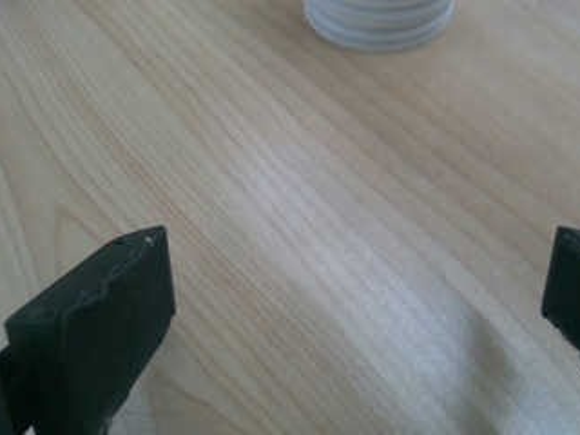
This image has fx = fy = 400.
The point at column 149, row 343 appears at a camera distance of 8.1 centimeters.
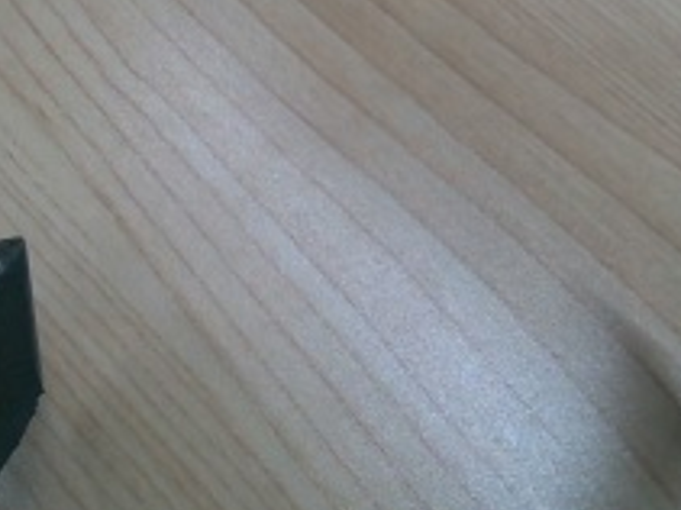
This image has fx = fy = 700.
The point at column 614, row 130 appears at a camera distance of 12.6 centimeters.
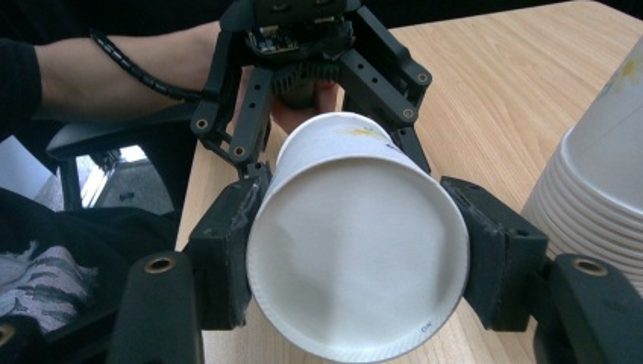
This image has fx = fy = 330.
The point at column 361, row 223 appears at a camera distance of 7.7 centimeters.
